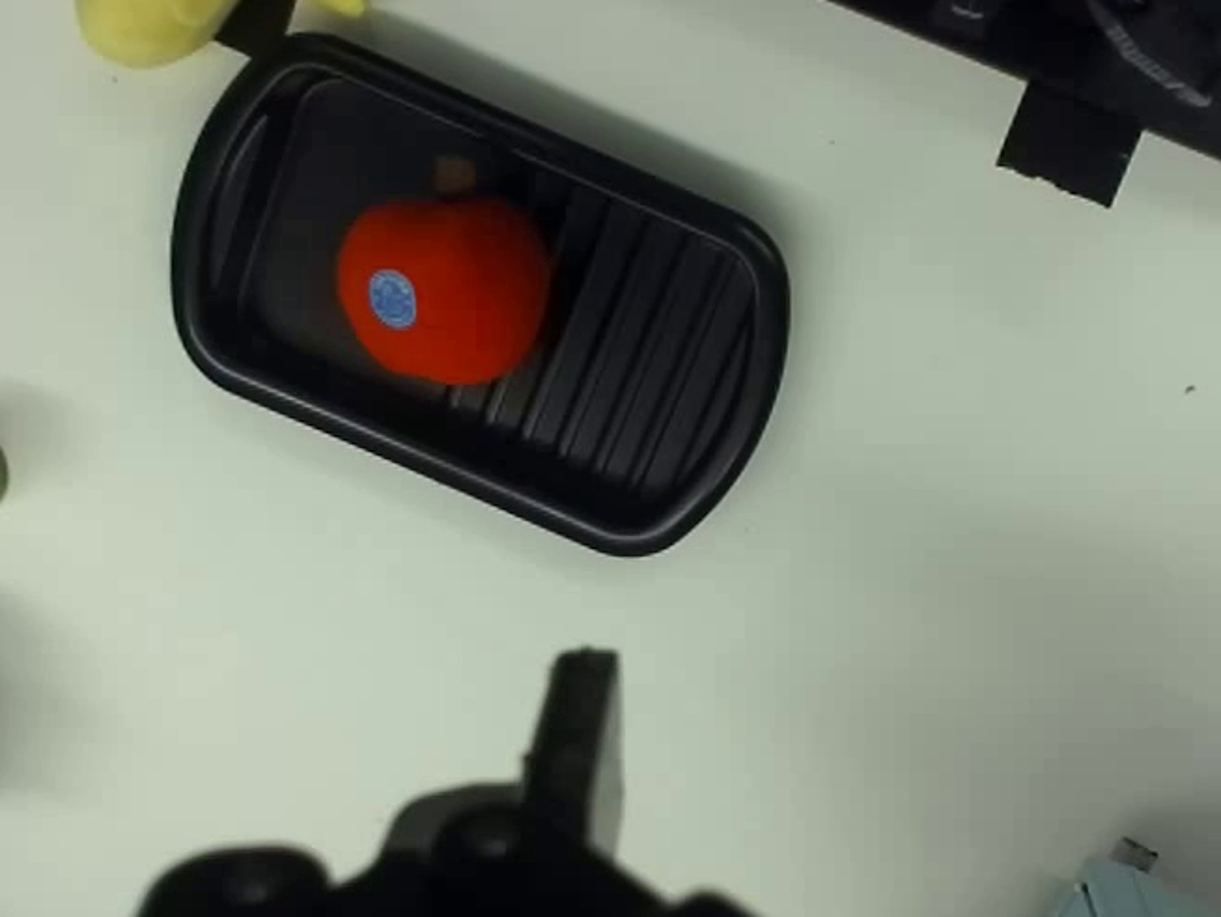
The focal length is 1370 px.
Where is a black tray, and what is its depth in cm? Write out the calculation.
Pixel: (603, 441)
Endpoints: (187, 172), (763, 425)
Size in pixels = sqrt((763 - 187)**2 + (425 - 172)**2) = 629 px
Physical size ~ 25.6 cm
Distance = focal length * physical size / size in pixels = 1370 * 25.6 / 629 = 55.8 cm
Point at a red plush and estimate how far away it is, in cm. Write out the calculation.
Pixel: (445, 260)
Endpoints: (338, 292), (547, 292)
Size in pixels = 547 - 338 = 209 px
Physical size ~ 7.9 cm
Distance = focal length * physical size / size in pixels = 1370 * 7.9 / 209 = 51.8 cm
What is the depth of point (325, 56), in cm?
54.1
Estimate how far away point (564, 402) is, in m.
0.587
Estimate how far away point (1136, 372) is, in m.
0.572
